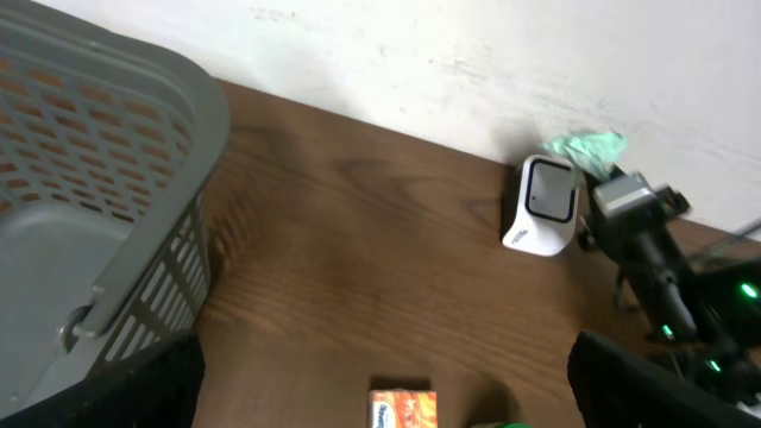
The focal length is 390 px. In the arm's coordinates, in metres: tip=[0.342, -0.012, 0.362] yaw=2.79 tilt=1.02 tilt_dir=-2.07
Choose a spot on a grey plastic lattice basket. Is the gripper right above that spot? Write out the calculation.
Grey plastic lattice basket: pixel (114, 118)
Where the gripper would land: (298, 423)
Gap right in the image ≈ -0.186 m
Gap up in the image ≈ 0.210 m
Image right, in the arm's axes = (cos(yaw), sin(yaw)) = (cos(2.79), sin(2.79)) = (-0.939, 0.344)
Image up, in the arm's axes = (-sin(yaw), cos(yaw)) = (-0.344, -0.939)
Move = gap right * image right + gap up * image up = -0.186 * (-0.939, 0.344) + 0.210 * (-0.344, -0.939) = (0.102, -0.261) m
New position = tip + move = (0.342, -0.012) + (0.102, -0.261) = (0.444, -0.273) m
Distance to move = sqrt(0.102^2 + (-0.261)^2) = 0.280 m
Lined up (within 0.02 m)? 0.280 >= 0.02, so no
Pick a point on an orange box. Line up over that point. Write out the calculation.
Orange box: pixel (402, 409)
Where the gripper would land: (298, 423)
Gap right in the image ≈ 0.103 m
Gap up in the image ≈ 0.014 m
Image right, in the arm's axes = (cos(yaw), sin(yaw)) = (cos(2.79), sin(2.79)) = (-0.939, 0.344)
Image up, in the arm's axes = (-sin(yaw), cos(yaw)) = (-0.344, -0.939)
Move = gap right * image right + gap up * image up = 0.103 * (-0.939, 0.344) + 0.014 * (-0.344, -0.939) = (-0.102, 0.022) m
New position = tip + move = (0.342, -0.012) + (-0.102, 0.022) = (0.240, 0.010) m
Distance to move = sqrt((-0.102)^2 + 0.022^2) = 0.104 m
Lined up already (within 0.02 m)? 0.104 >= 0.02, so no
